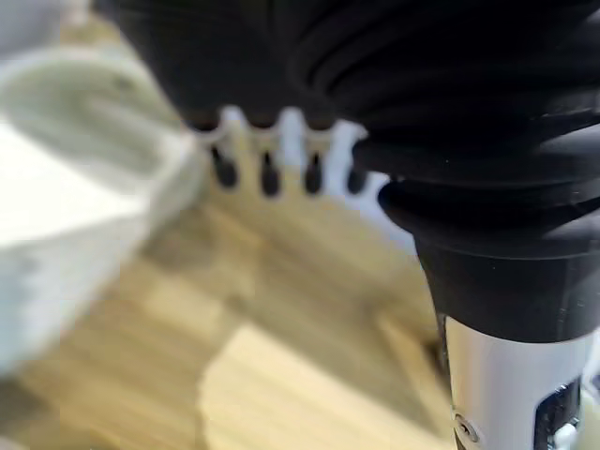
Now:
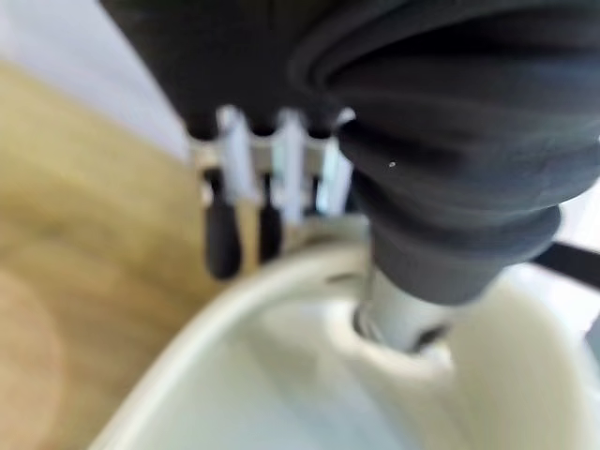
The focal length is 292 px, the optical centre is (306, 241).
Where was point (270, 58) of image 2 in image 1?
on the gripper
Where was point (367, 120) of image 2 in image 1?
on the gripper
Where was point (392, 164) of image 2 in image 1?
on the gripper
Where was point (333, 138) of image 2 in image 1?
on the gripper
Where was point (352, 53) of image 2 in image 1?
on the gripper
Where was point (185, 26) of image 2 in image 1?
on the gripper
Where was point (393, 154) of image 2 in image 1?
on the gripper
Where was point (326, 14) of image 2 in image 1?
on the gripper
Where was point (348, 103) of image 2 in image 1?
on the gripper
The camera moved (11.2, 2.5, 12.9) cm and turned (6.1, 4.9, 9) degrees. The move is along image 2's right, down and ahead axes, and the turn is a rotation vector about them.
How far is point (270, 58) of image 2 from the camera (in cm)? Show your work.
Same point in image 1: it moves with the camera, so can't triangulate
Depth ~ 7.6 cm
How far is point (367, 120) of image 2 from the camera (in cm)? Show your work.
Same point in image 1: it moves with the camera, so can't triangulate
Depth ~ 7.2 cm
